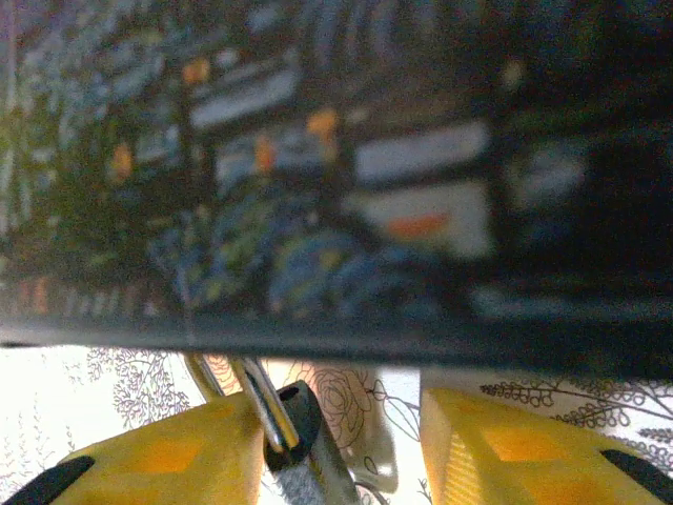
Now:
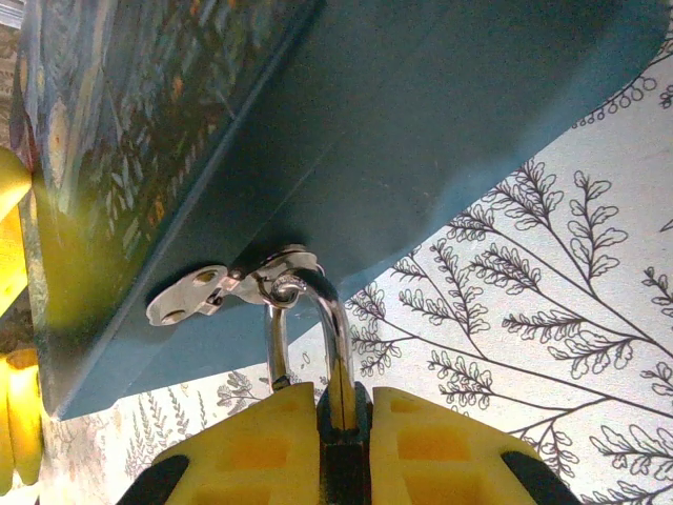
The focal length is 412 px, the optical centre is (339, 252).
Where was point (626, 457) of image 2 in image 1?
out of view
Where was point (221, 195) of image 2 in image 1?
moved
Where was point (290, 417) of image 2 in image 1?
on the gripper
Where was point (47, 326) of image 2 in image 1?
out of view
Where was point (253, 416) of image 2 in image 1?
on the gripper
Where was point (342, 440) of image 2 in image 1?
moved
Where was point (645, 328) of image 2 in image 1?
out of view
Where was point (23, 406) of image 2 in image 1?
out of view
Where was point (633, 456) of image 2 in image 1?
out of view
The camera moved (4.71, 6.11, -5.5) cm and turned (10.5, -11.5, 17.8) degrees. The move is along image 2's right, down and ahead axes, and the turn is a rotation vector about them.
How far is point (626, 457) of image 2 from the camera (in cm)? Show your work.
In image 1: out of view, so can't triangulate
Depth ~ 8.3 cm
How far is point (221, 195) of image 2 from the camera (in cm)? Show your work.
In image 1: it moved, so can't triangulate
Depth ~ 5.8 cm
